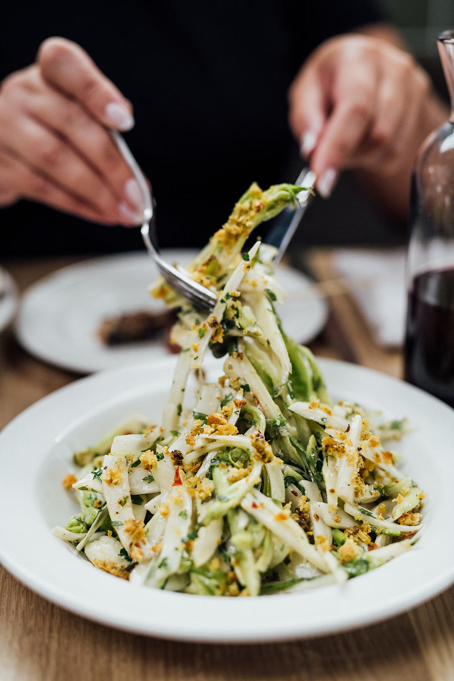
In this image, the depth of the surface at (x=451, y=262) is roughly 55 centimetres.
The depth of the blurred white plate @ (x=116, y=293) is 75 centimetres.
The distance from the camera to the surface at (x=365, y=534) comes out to 45 centimetres.
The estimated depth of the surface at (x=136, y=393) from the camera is 56 centimetres.
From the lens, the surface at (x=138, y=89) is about 84 centimetres away.
